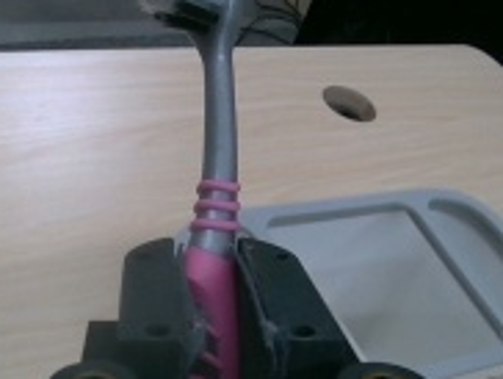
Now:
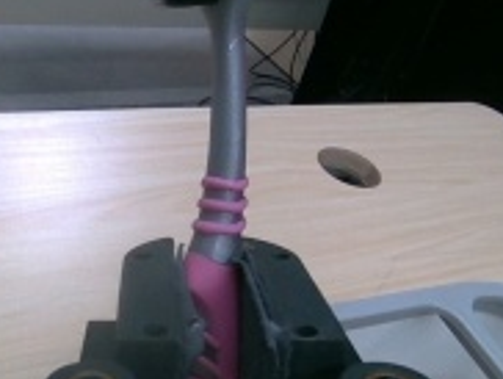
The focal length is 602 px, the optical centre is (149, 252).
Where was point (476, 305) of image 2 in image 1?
[433, 205]
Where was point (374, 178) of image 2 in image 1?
[370, 113]
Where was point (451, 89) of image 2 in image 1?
[453, 27]
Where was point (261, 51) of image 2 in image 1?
out of view
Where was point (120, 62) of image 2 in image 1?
out of view
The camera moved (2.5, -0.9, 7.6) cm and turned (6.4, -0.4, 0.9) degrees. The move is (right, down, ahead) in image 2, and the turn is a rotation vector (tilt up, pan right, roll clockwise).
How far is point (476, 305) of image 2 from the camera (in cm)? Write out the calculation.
Same point in image 1: (433, 205)
Lens distortion: small
Corrected for the turn = (433, 205) rotated by (-6.4, 0.4, -0.9) degrees = (437, 268)
Disparity in x = 437 − 476 = -39 px
Pixels from centre = 437 − 149 = 288 px
Depth = (focal length × move right − pixels from centre × move ahead) ÷ disparity = (602 × 2.5 − 288 × 7.6) ÷ (-39) = (1505 − 2188.8) ÷ (-39) = -683.8 ÷ (-39) = 17.5 cm
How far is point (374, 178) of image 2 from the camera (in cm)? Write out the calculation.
Same point in image 1: (370, 113)
Lens distortion: small
Corrected for the turn = (370, 113) rotated by (-6.4, 0.4, -0.9) degrees = (369, 179)
Disparity in x = 369 − 374 = -5 px, too small to triangulate
Depth ≈ 43.9 cm
